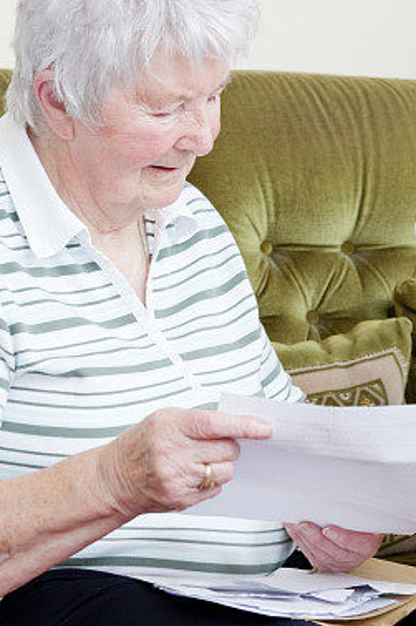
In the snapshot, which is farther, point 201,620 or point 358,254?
point 358,254

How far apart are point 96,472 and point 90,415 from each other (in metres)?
0.20

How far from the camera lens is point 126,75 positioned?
137 cm

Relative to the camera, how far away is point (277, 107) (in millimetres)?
2134

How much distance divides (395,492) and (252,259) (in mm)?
940

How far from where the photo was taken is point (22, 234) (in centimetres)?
138

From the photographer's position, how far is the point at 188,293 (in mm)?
1525

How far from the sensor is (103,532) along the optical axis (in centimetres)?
121

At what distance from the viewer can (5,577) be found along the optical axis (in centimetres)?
121

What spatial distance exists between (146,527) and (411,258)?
36.4 inches

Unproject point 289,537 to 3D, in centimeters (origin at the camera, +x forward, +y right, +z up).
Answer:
(151, 8, -23)

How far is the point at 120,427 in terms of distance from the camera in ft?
4.51

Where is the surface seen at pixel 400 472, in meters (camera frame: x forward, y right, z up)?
(1.13, 0.15, -0.12)

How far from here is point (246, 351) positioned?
5.10 ft

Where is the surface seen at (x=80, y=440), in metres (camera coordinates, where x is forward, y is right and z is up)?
(1.36, -0.12, -0.12)

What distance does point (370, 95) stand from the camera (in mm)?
2233

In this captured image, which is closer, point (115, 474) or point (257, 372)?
point (115, 474)

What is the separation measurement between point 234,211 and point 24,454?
78cm

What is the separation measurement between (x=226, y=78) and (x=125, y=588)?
0.49 metres

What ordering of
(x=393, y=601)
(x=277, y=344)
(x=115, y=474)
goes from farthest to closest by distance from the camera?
(x=277, y=344) > (x=393, y=601) > (x=115, y=474)

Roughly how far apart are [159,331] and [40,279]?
5.7 inches

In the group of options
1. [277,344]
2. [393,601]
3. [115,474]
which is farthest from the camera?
[277,344]
